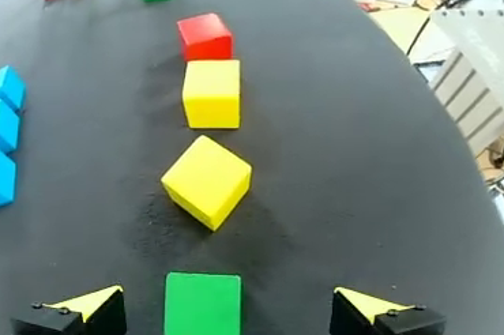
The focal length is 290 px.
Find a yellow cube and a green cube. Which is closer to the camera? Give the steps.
Yellow cube: pixel (211, 82), depth ≈ 14.9 cm
Green cube: pixel (203, 302), depth ≈ 10.7 cm
Depths: 10.7 < 14.9
Closer to the camera: green cube
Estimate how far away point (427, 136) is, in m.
0.172
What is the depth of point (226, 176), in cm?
12.9
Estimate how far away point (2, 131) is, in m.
0.154
